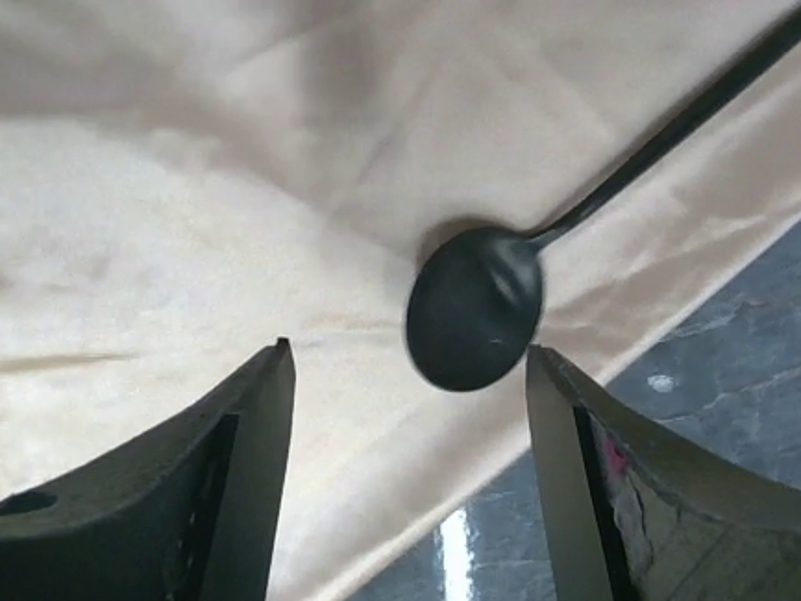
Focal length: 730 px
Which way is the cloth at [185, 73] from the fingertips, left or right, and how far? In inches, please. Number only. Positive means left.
2.4
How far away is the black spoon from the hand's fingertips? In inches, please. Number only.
3.1
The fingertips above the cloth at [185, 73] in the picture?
no
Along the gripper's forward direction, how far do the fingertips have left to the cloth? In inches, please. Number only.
3.3
